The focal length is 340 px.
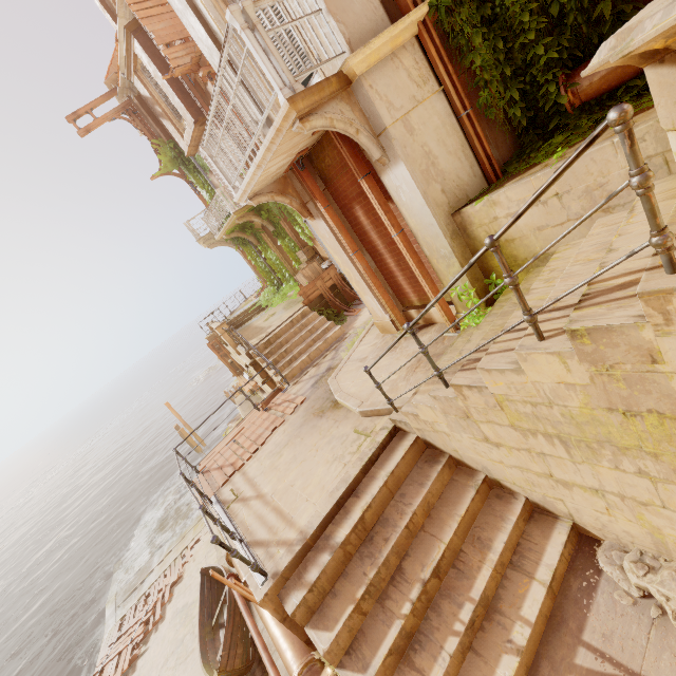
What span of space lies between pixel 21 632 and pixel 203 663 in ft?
91.4

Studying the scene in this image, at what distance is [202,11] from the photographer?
6.14 m

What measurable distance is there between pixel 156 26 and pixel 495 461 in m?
15.7

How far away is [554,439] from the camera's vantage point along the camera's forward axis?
131 inches

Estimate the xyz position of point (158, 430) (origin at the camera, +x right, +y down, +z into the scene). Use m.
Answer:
(-27.35, 14.12, 51.62)

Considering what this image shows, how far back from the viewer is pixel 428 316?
7.45 meters

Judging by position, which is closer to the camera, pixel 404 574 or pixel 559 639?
pixel 559 639

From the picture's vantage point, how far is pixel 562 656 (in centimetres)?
337

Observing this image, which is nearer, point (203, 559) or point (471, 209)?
point (471, 209)

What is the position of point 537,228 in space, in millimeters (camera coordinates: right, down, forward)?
(2644, -1452, 4488)

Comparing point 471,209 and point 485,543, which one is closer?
point 485,543

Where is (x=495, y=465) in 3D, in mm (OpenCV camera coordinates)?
(2049, 1652, 4387)

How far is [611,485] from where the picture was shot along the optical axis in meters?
3.22

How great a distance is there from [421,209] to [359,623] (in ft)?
18.5

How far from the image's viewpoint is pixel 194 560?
1606 centimetres

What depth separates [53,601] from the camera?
25172 millimetres

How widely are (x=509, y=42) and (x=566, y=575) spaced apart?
672cm

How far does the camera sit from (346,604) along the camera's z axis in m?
4.10

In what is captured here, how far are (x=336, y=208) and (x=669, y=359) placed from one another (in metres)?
6.31

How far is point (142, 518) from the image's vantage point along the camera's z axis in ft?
89.5

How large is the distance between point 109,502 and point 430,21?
47.2m

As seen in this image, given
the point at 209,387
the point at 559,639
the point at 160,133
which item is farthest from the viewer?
the point at 209,387

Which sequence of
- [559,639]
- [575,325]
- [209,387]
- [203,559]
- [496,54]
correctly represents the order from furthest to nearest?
1. [209,387]
2. [203,559]
3. [496,54]
4. [559,639]
5. [575,325]
